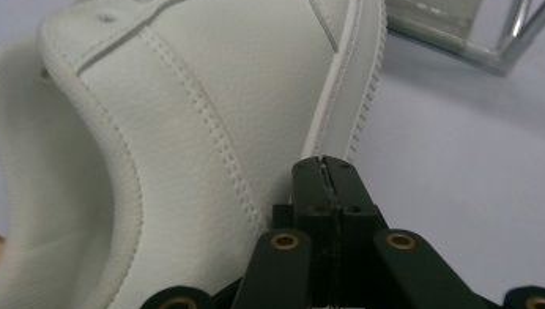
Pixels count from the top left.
Relative to the camera, pixel (421, 153) sits at a depth of 20.1 cm.
The camera sees pixel (383, 194) at a depth of 19.0 cm.
The range from the camera to pixel (364, 142) is 20.6 cm.
Between pixel (366, 273) and pixel (525, 248), the greater distance from the camera belongs to pixel (525, 248).
Pixel (473, 111) is at a depth of 21.3 cm.
Pixel (444, 194) lies at roughly 18.8 cm from the camera.
